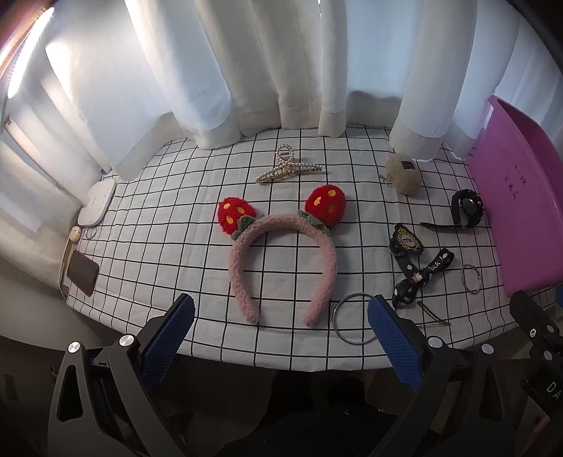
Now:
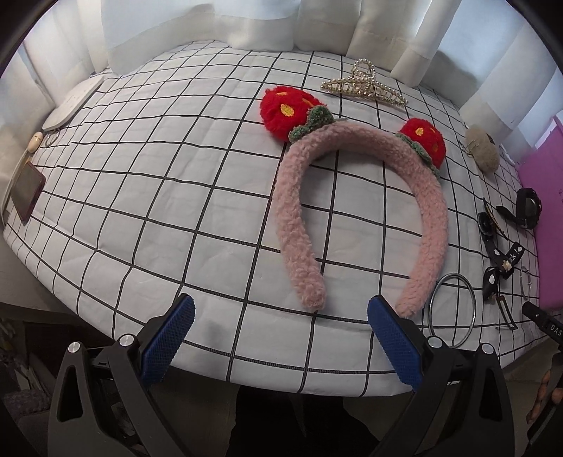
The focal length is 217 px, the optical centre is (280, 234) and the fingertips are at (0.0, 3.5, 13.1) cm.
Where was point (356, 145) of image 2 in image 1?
[274, 227]
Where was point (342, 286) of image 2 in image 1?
[271, 310]
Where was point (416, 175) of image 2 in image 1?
[314, 236]
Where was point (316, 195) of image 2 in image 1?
[254, 263]
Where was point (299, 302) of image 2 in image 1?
[245, 320]
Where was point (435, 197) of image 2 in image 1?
[326, 248]
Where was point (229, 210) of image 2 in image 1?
[214, 279]
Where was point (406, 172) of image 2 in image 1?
[309, 234]
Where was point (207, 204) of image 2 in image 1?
[202, 278]
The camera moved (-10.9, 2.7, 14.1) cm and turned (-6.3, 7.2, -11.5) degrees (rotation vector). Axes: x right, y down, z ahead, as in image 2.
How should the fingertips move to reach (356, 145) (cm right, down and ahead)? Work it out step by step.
Same point in image 1: (274, 227)
Lens distortion: too large to triangulate
Depth by eye ≈ 16.9 cm
Right of the camera ≈ 6.6 cm
Down from the camera ≈ -7.8 cm
Offset = (right, down, depth) − fingertips = (6.6, -7.8, 16.9) − (0.0, 3.5, 13.1) = (6.6, -11.3, 3.8) cm
If I closed now, would that point be between the fingertips? no
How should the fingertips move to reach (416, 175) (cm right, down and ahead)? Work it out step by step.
Same point in image 1: (314, 236)
Lens distortion: too large to triangulate
Depth by eye ≈ 15.9 cm
Right of the camera ≈ 12.0 cm
Down from the camera ≈ -5.2 cm
Offset = (right, down, depth) − fingertips = (12.0, -5.2, 15.9) − (0.0, 3.5, 13.1) = (12.0, -8.7, 2.8) cm
If I closed now, would that point be between the fingertips? no
